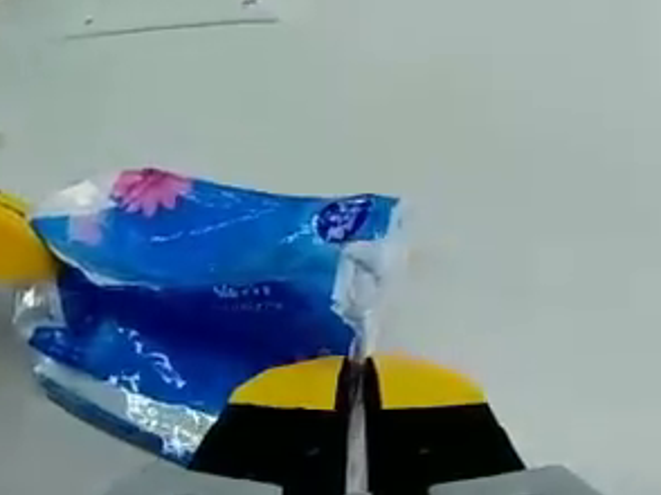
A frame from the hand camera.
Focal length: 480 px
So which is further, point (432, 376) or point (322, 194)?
Point (322, 194)
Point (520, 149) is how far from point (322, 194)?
88 mm
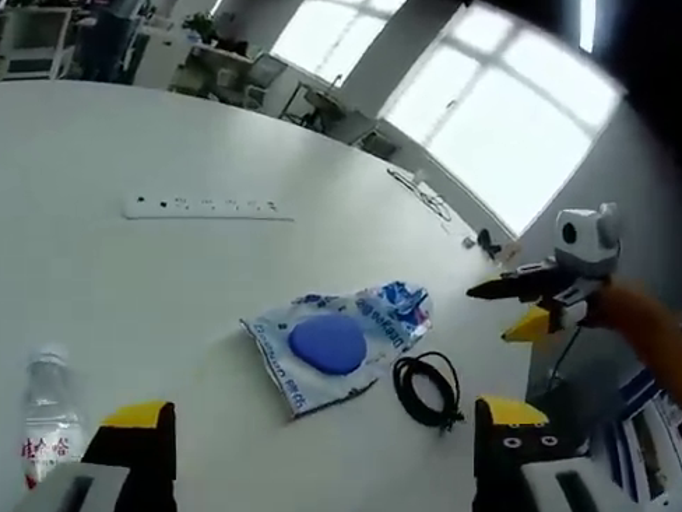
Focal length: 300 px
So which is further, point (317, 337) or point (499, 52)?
Point (499, 52)
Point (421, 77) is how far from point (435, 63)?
218 mm
